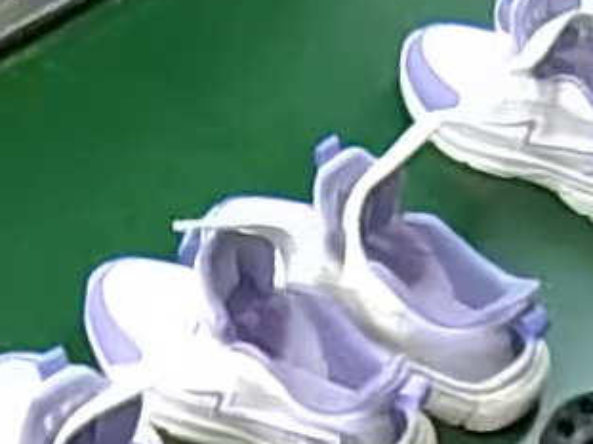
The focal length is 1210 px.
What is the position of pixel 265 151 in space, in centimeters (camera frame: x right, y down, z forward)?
(-2.3, -5.3, 90.6)

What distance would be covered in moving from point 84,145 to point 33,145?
4.0cm

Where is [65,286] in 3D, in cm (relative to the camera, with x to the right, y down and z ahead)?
(-16.3, 4.6, 85.3)

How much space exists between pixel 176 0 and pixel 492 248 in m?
0.340

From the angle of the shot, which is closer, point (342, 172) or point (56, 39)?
point (342, 172)

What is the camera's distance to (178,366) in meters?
0.722

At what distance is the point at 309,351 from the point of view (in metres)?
0.747

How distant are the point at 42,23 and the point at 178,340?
37.3 centimetres

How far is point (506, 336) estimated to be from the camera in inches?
27.76

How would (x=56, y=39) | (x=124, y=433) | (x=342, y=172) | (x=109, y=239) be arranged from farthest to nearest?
(x=56, y=39)
(x=109, y=239)
(x=342, y=172)
(x=124, y=433)

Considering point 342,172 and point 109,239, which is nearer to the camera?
point 342,172

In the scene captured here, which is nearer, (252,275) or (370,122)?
(252,275)

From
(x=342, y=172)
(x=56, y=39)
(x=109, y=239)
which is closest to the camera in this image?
(x=342, y=172)

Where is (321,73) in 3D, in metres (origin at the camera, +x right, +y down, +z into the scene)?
(0.020, -0.117, 0.959)

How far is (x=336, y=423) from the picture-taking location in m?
0.667

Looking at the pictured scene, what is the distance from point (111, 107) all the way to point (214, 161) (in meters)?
0.097

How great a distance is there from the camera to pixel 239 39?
0.987 metres

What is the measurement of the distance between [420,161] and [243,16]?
0.656ft

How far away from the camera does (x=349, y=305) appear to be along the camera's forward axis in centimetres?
72.6

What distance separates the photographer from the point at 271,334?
765mm

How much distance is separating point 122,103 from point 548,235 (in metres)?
0.339

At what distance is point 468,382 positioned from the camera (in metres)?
0.731

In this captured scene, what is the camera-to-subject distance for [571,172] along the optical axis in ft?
2.768
